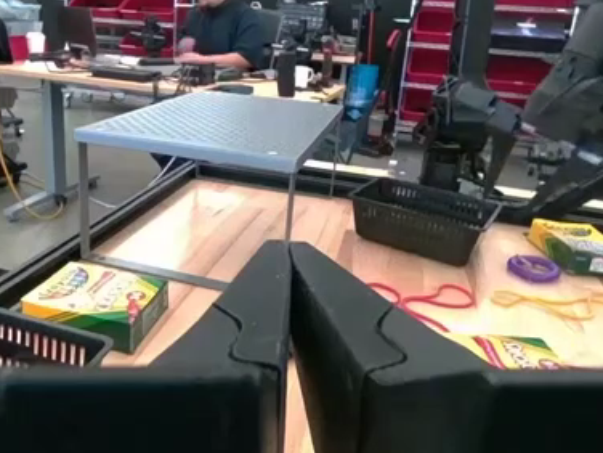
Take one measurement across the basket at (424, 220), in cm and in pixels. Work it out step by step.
Actual size ≈ 14.2 cm
Edges: (352, 199), (478, 235)
Size in pixels = √((478 − 352)² + (235 − 199)²) = 131 px
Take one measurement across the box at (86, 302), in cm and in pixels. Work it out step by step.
Actual size ≈ 10.3 cm
Edges: (34, 290), (157, 319)
Size in pixels = √((157 − 34)² + (319 − 290)²) = 126 px
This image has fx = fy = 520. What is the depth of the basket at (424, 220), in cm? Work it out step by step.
Distance from the camera = focal length × actual size / size in pixels = 520 × 14.2 / 131 = 56.4 cm
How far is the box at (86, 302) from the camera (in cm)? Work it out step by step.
Distance from the camera = focal length × actual size / size in pixels = 520 × 10.3 / 126 = 42.5 cm
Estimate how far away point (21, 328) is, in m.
0.34
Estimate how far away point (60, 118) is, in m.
2.72
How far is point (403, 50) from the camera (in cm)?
348.8
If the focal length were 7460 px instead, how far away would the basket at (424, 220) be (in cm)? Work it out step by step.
Distance from the camera = focal length × actual size / size in pixels = 7460 × 14.2 / 131 = 808.6 cm
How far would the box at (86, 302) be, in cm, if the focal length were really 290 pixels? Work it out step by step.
Distance from the camera = focal length × actual size / size in pixels = 290 × 10.3 / 126 = 23.7 cm
